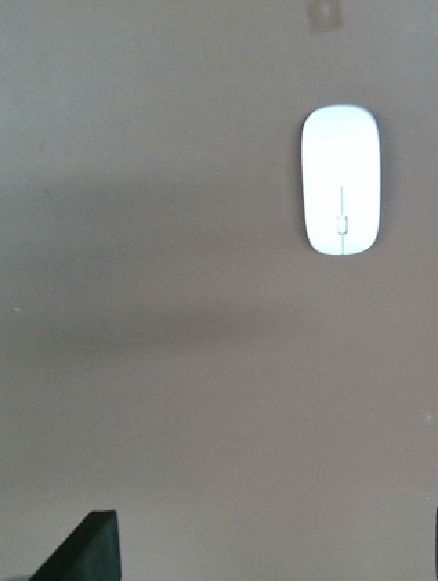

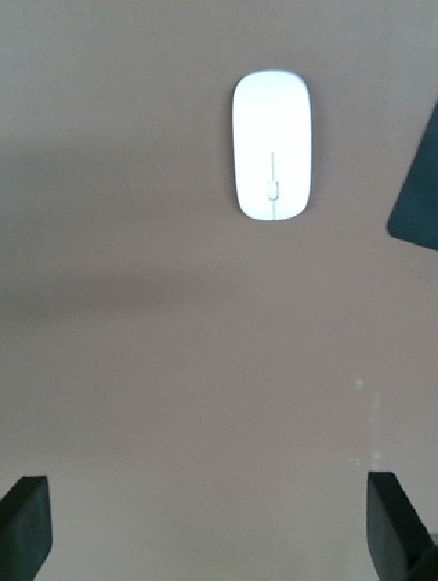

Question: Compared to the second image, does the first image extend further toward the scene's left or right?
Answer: Left

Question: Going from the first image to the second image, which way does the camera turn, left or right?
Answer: Right

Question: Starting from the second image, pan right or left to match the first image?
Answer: Left

